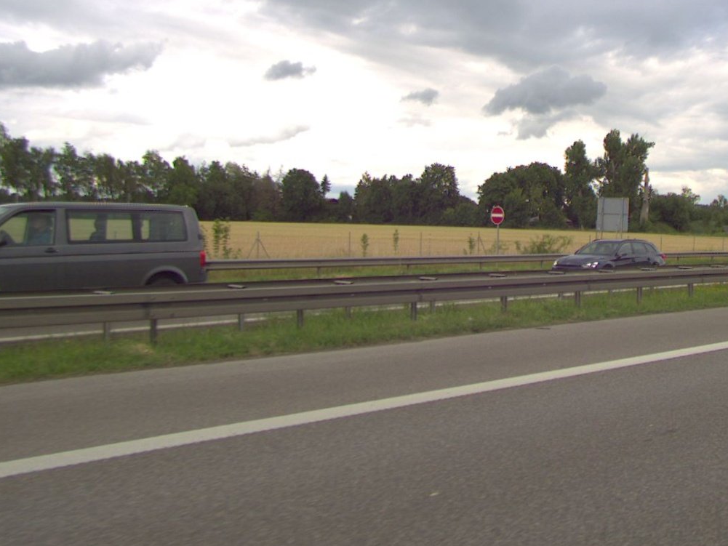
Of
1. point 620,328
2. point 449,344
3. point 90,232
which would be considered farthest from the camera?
point 90,232

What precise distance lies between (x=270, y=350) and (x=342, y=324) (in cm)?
179

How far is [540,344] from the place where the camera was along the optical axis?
950cm

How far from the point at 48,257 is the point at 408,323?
5.99m

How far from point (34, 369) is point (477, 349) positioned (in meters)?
4.95

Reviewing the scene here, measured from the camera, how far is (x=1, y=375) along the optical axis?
7.60 m

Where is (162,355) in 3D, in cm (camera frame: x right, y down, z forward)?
(-222, 89, 856)

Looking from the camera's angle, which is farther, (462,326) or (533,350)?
(462,326)

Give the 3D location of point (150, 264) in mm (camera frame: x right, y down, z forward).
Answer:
(-3693, -164, 13403)

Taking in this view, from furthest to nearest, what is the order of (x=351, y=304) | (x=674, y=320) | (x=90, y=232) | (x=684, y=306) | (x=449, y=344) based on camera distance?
(x=684, y=306), (x=90, y=232), (x=674, y=320), (x=351, y=304), (x=449, y=344)

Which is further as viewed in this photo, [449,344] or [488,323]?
[488,323]

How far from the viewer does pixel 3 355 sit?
9.06 m

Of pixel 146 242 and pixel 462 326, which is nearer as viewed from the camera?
pixel 462 326

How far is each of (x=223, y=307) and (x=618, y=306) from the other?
25.5 ft

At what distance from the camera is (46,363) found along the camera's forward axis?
8.05m

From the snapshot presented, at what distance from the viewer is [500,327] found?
36.6ft

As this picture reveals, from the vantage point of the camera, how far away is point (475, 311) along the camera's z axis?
39.3ft

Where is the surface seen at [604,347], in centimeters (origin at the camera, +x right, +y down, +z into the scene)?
(316, 95, 918)

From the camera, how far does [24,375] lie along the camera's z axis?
7.71 meters

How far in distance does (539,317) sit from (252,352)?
532cm

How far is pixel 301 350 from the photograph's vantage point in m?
9.17

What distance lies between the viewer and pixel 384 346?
31.1 feet

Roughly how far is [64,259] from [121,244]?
0.93 metres
